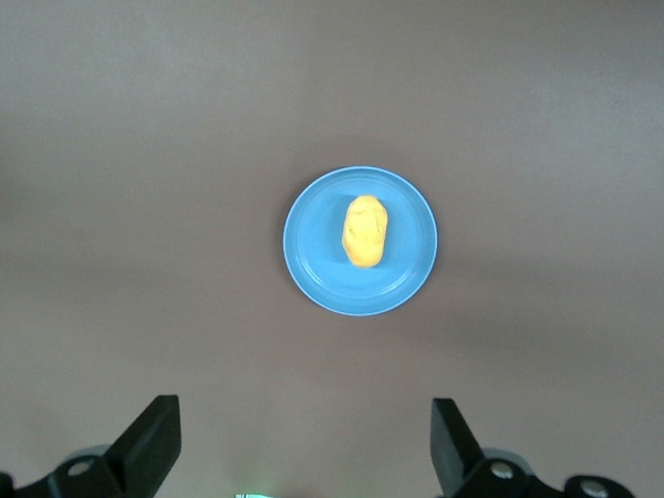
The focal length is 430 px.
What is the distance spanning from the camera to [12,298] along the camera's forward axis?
60.6 cm

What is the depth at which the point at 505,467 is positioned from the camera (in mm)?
103

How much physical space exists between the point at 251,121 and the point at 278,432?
455 millimetres

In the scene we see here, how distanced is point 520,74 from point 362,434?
54.4 cm

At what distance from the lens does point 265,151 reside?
547 mm

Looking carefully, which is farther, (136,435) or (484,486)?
(136,435)

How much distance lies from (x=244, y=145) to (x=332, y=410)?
400mm

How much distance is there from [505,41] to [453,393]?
477mm

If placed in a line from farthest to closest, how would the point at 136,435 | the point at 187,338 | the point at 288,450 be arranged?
the point at 288,450 > the point at 187,338 > the point at 136,435

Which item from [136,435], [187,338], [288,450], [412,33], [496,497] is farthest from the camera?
[288,450]

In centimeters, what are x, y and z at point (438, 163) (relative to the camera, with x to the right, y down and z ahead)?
(13.6, -10.9, 54.5)

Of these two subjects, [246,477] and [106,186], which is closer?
[106,186]

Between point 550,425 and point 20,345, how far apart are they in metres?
0.793

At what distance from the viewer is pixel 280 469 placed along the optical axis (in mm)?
670

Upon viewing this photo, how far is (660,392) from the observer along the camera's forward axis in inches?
24.18

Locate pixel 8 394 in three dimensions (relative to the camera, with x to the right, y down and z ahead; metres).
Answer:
(-0.488, 0.220, 0.645)

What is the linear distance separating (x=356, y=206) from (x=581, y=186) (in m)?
0.297

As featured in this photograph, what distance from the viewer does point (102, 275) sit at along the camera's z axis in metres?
0.595

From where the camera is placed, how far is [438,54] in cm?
51.4

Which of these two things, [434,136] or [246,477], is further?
[246,477]

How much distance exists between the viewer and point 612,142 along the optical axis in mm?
533

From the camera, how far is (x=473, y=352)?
0.608 metres

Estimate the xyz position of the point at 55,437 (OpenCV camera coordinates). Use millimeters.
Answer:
(-429, 293, 663)
